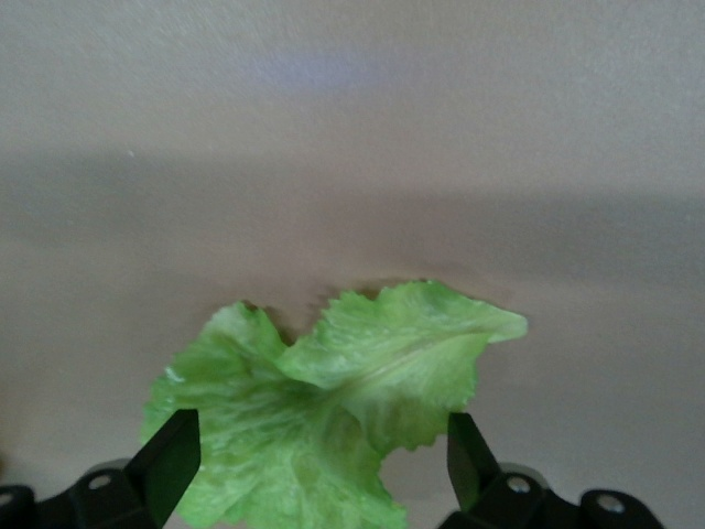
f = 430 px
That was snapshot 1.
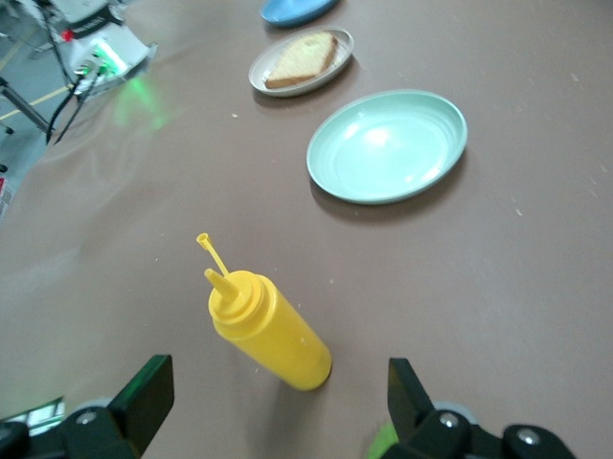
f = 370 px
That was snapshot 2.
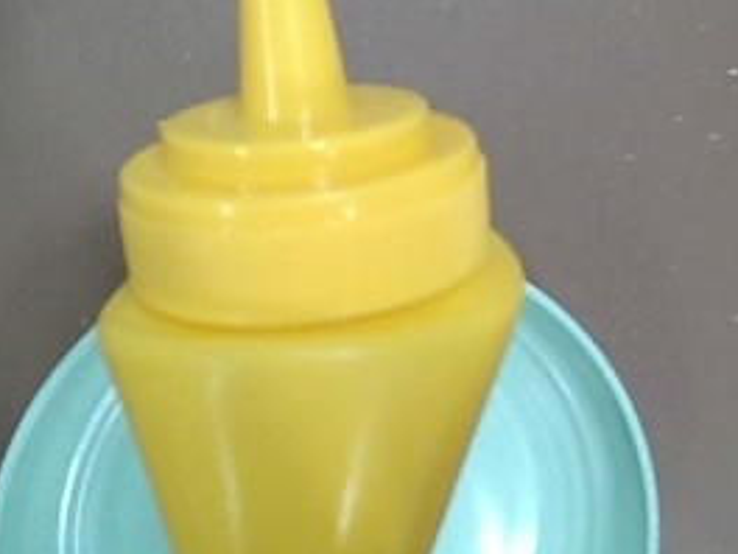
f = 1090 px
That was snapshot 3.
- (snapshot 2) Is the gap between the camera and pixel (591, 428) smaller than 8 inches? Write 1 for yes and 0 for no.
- 0
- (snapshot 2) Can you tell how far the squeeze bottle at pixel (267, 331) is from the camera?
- 9.3 inches
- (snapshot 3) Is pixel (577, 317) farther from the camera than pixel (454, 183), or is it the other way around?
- pixel (577, 317)
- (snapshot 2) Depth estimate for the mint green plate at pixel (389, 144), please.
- 19.1 inches
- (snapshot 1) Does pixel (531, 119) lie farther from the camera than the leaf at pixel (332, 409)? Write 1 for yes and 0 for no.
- 0
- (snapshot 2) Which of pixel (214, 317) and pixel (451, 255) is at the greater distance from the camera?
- pixel (451, 255)
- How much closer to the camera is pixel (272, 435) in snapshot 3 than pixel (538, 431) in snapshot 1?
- 2.9 inches
